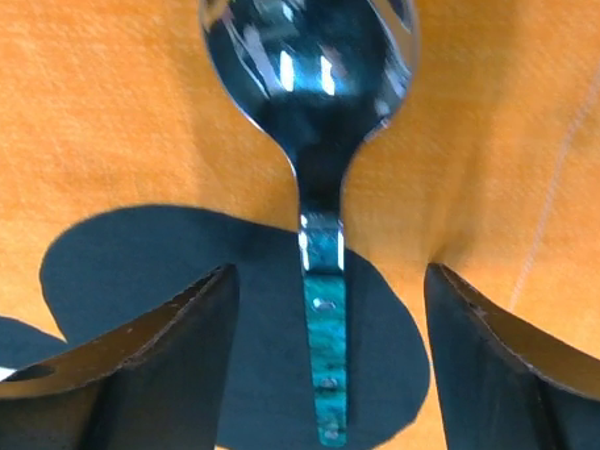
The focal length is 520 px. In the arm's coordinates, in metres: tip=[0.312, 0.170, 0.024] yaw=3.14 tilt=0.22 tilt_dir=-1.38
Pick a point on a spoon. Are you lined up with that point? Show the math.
Spoon: at (313, 40)
Spot straight below the gripper: (330, 271)
Offset right in the image ≈ -0.001 m
Offset up in the image ≈ 0.075 m
Image right, in the arm's axes = (cos(yaw), sin(yaw)) = (cos(3.14), sin(3.14)) = (-1.000, 0.002)
Image up, in the arm's axes = (-sin(yaw), cos(yaw)) = (-0.002, -1.000)
Move = offset right × image right + offset up × image up = -0.001 × (-1.000, 0.002) + 0.075 × (-0.002, -1.000) = (0.001, -0.075) m
New position = tip + move = (0.312, 0.170) + (0.001, -0.075) = (0.313, 0.095) m
Length of the move = √(0.001² + (-0.075)²) = 0.075 m
Lined up (within 0.02 m)? 0.075 ≥ 0.02, so no
